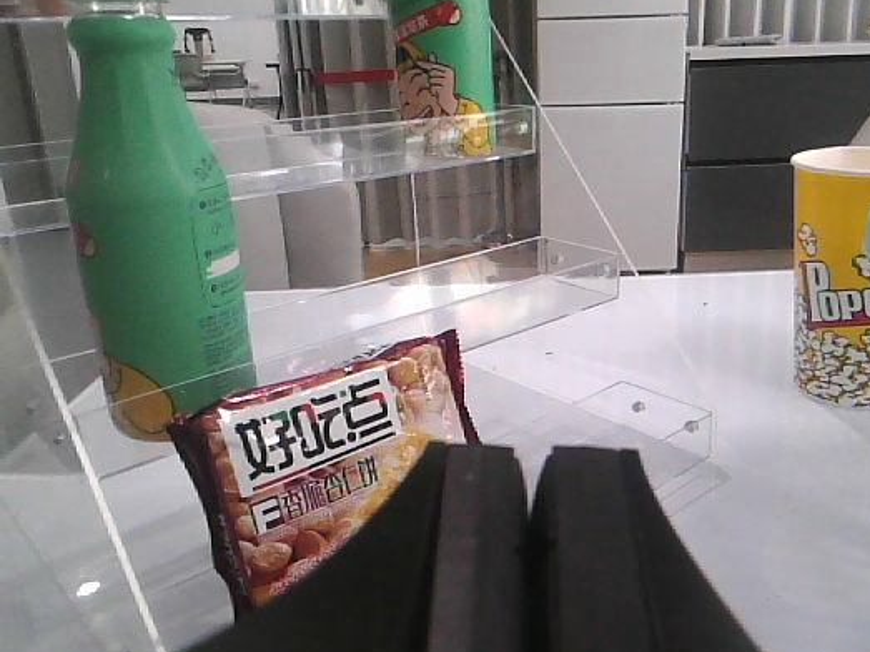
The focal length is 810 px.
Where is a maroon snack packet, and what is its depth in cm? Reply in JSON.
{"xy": [293, 463], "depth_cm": 34.5}
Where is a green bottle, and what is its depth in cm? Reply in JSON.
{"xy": [150, 205], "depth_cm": 33.2}
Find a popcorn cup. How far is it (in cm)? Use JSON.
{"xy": [849, 296], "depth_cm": 57.4}
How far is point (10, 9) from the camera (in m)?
0.411
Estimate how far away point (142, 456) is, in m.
0.364
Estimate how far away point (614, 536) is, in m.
0.089
